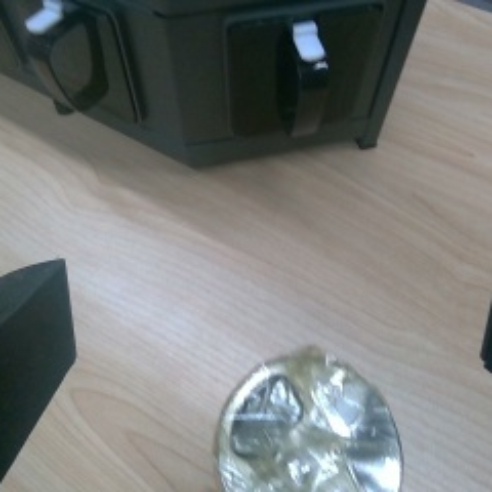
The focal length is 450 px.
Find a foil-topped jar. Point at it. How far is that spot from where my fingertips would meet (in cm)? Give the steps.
Where the fingertips would meet: pixel (274, 272), depth ≈ 11.2 cm
Foil-topped jar: pixel (308, 431), depth ≈ 12.5 cm
Forward = object depth - fingertip depth = 12.5 - 11.2 = 1.3 cm
Right of the fingertips ≈ 1.1 cm
Down from the fingertips ≈ 4.6 cm
Straight-line distance = sqrt(forward^2 + right^2 + down^2) = sqrt(1.3^2 + 1.1^2 + 4.6^2) = 4.9 cm
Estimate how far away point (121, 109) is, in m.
0.280
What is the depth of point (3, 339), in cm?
6.8
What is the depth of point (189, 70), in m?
0.234
